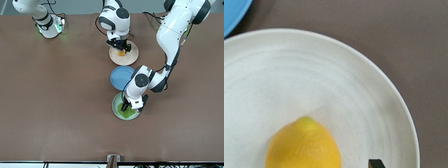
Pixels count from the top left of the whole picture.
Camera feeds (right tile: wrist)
- depth to the spot at column 341, row 164: 22.9 cm
- 3D dist the spot at column 371, row 130 to the spot at column 230, row 128: 12.6 cm
- 3D dist the spot at column 349, row 129 to the spot at column 319, row 51: 7.4 cm
